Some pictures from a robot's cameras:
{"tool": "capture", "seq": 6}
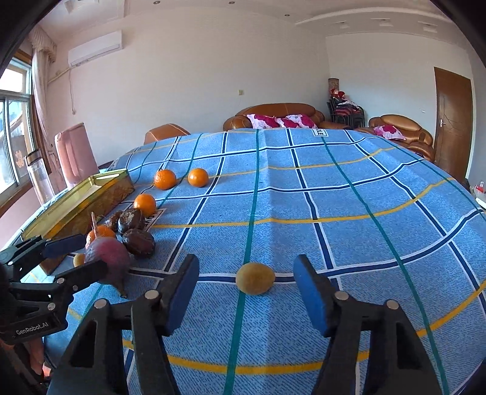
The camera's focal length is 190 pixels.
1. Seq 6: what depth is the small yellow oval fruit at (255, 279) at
130 millimeters
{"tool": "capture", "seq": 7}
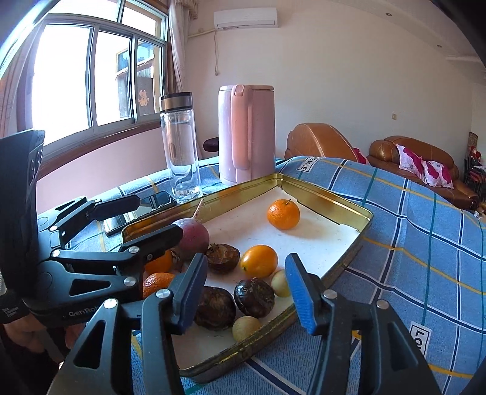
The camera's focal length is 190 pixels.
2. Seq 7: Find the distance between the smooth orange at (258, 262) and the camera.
179 millimeters
